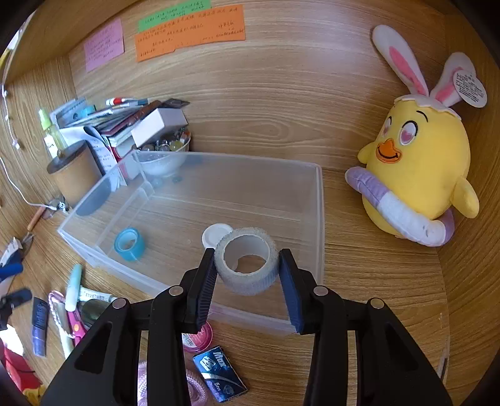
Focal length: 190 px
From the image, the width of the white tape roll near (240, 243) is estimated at 37 mm.
